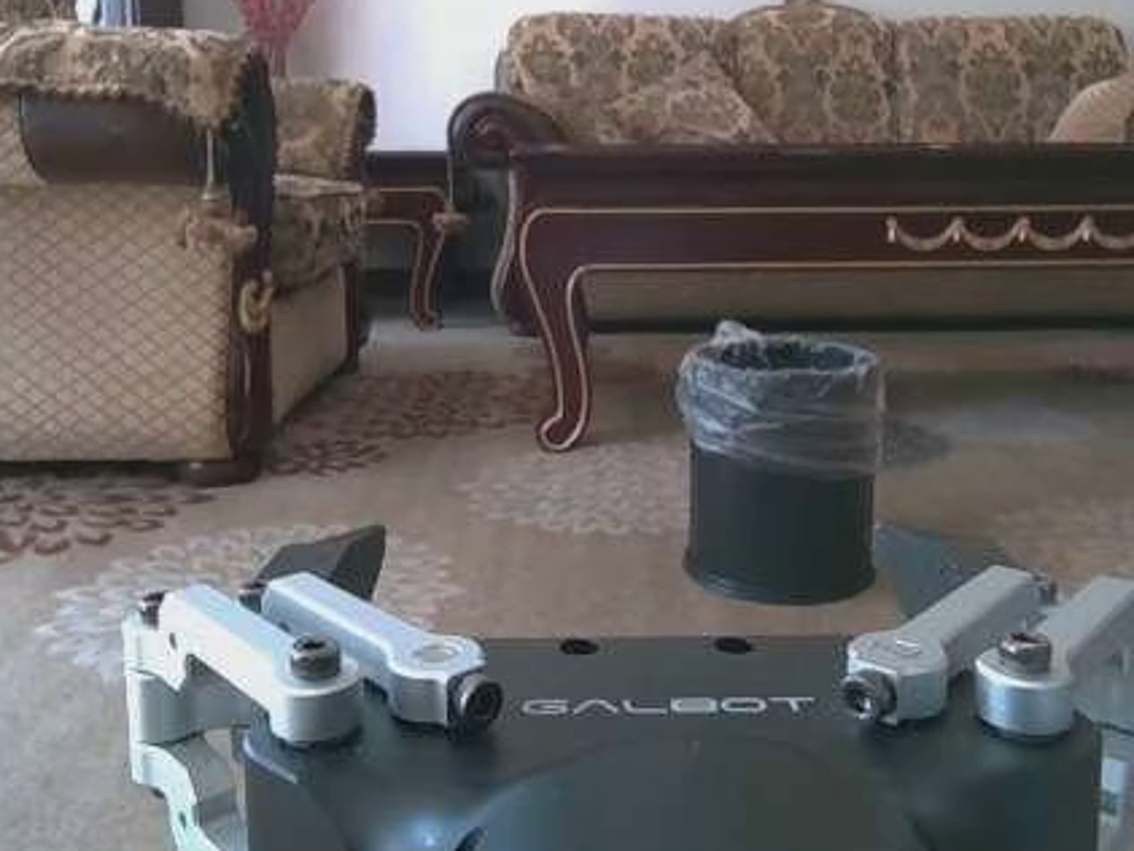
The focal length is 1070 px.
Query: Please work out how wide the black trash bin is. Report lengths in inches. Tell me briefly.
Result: 8.0 in
